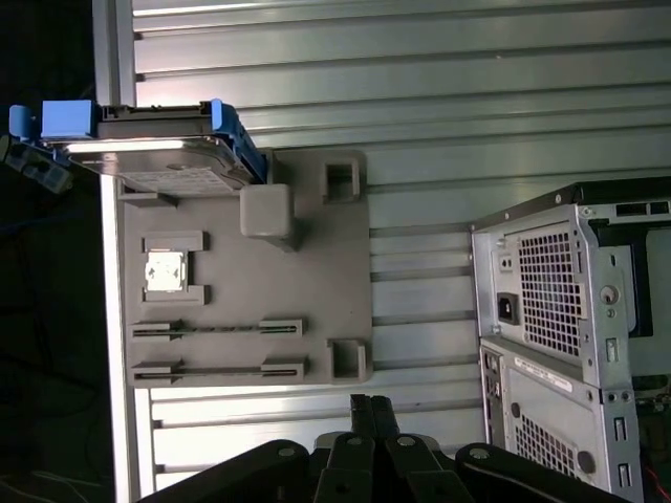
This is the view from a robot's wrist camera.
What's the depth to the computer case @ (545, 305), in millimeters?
Approximately 275 mm.

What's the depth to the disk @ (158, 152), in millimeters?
Approximately 234 mm.

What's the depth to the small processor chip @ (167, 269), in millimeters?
Approximately 355 mm.

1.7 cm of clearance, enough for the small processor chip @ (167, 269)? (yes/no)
No.

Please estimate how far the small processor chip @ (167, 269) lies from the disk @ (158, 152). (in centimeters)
roughly 15 cm

